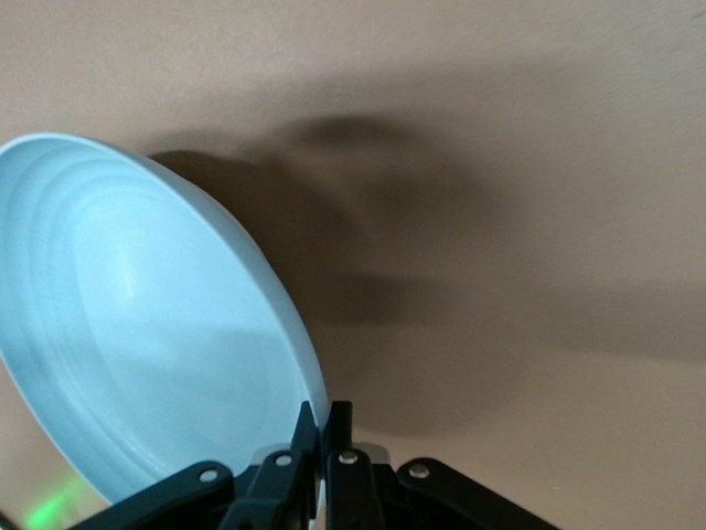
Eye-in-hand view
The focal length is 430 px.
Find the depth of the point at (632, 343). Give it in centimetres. 19.8 cm.
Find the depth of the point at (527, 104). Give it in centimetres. 17.4 cm.
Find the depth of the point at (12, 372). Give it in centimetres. 18.7 cm.
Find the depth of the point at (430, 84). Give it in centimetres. 18.4 cm.
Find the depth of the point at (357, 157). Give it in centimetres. 21.0 cm.
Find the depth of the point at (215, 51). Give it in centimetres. 21.4 cm.
